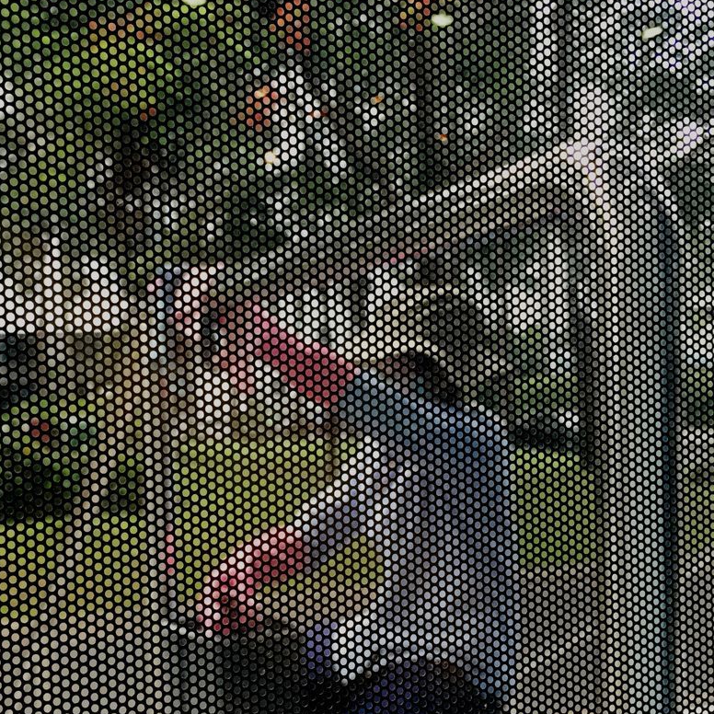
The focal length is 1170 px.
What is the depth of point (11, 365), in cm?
233.6
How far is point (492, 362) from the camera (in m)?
2.810
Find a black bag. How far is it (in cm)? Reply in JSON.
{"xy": [241, 706], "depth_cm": 256.2}
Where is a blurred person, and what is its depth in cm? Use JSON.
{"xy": [422, 545], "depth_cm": 274.1}
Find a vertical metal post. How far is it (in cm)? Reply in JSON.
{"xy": [164, 445], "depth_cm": 248.4}
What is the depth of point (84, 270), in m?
2.384
